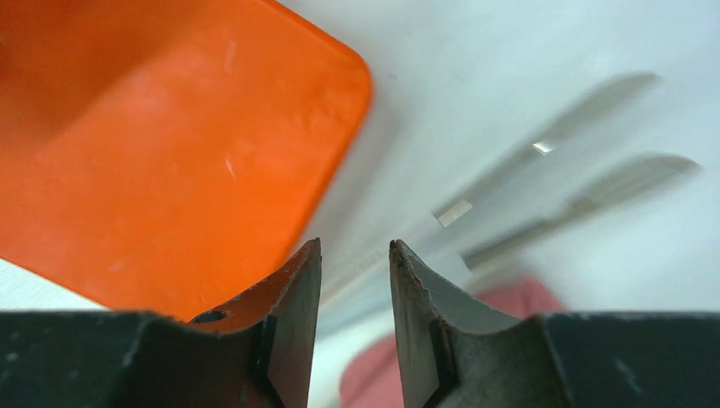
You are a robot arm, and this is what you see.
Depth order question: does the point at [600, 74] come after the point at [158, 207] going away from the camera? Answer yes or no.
Yes.

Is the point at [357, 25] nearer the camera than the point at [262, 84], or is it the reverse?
point at [262, 84]

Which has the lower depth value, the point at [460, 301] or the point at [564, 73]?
point at [460, 301]

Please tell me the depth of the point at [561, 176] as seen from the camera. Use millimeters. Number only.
252

